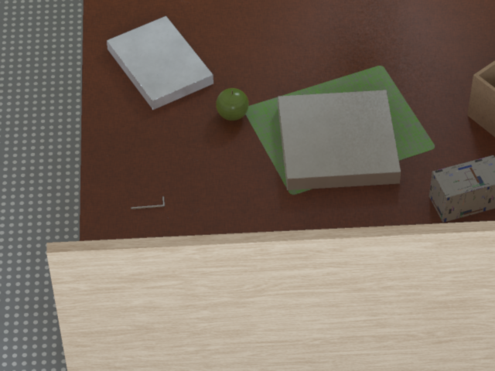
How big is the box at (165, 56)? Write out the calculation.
Real size ≈ 15.3 cm
Edges: (132, 82), (187, 41)
Apparent size = √((187 − 132)² + (82 − 41)²) = 69 px
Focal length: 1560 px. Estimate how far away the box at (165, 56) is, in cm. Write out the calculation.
Depth = focal length × real size ÷ apparent size = 1560 × 15.3 ÷ 69 = 345.9 cm
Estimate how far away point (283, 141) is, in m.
3.115
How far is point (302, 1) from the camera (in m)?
3.424
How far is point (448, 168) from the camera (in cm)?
301.4
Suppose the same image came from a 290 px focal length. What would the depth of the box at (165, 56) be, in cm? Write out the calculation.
Depth = focal length × real size ÷ apparent size = 290 × 15.3 ÷ 69 = 64.3 cm
